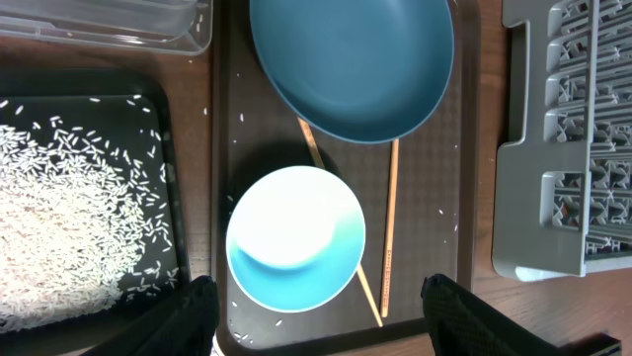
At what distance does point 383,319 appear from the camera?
35.0 centimetres

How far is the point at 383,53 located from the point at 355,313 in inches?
10.81

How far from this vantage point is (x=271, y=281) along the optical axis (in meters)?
0.29

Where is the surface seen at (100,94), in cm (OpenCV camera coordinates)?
(-16.8, -6.5, 24.4)

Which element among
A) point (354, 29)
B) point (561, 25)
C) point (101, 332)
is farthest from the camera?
point (561, 25)

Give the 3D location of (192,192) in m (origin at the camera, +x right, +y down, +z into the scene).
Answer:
(-0.108, 0.012, 0.273)

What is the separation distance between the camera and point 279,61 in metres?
0.29

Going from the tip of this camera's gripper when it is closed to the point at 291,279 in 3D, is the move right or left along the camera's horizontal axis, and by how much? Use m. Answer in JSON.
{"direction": "left", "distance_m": 0.024}

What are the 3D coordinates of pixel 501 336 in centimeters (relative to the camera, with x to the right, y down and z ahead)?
(3.4, 3.0, 5.9)

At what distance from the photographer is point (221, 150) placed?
0.918 ft

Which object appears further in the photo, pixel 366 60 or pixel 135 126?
pixel 366 60

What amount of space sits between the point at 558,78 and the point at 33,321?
537mm

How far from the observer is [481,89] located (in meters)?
0.40

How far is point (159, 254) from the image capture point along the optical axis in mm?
263

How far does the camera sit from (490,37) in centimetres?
40.4

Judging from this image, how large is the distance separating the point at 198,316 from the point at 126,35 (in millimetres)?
252

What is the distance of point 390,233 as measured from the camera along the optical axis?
35.0 centimetres

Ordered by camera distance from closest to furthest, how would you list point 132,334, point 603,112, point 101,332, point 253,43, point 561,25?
point 132,334 → point 101,332 → point 253,43 → point 561,25 → point 603,112

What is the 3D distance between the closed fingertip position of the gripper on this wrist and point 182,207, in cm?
20.9

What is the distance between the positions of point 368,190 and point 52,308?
0.28 meters

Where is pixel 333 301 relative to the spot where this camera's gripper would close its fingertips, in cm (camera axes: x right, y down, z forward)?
(1.6, 9.1, 23.0)

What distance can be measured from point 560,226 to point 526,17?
0.817 ft

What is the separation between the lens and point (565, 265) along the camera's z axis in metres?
0.34

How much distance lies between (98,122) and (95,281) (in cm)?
12.3

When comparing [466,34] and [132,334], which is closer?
[132,334]

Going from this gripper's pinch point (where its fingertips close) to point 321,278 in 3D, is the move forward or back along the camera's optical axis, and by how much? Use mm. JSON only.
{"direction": "forward", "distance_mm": 197}

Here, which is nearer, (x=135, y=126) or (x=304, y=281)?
(x=135, y=126)
